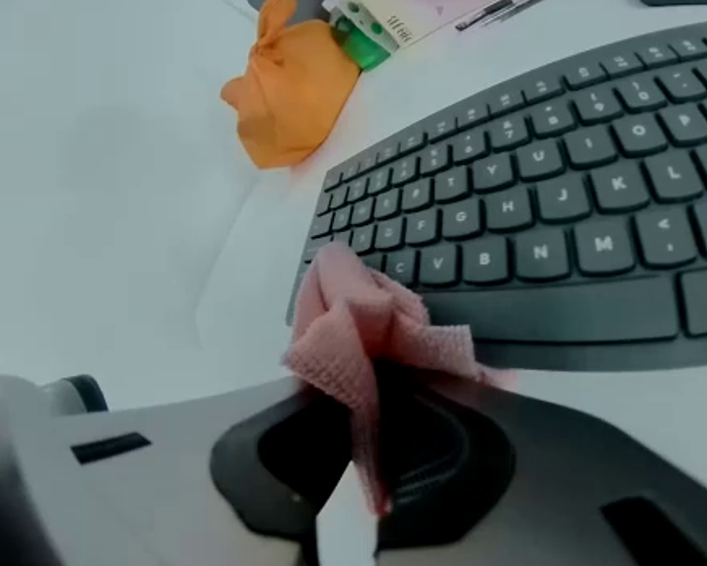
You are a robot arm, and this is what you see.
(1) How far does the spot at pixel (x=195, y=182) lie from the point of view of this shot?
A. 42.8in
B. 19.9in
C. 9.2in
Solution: B.
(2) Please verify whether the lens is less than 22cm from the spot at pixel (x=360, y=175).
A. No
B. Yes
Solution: B.
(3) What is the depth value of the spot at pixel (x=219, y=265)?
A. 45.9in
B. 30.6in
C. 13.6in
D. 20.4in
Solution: D.
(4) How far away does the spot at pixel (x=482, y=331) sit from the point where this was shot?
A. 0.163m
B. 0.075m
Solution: B.
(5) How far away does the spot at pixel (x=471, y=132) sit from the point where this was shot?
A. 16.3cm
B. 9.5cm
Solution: B.
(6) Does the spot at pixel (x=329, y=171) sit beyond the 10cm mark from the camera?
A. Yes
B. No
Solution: A.
